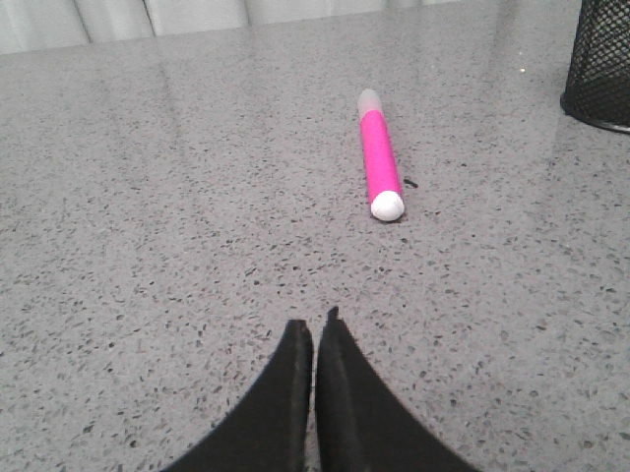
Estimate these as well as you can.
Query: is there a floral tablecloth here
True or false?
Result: False
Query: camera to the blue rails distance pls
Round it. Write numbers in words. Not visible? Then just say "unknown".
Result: unknown
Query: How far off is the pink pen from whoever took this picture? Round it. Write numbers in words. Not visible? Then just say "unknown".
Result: Twenty-six centimetres
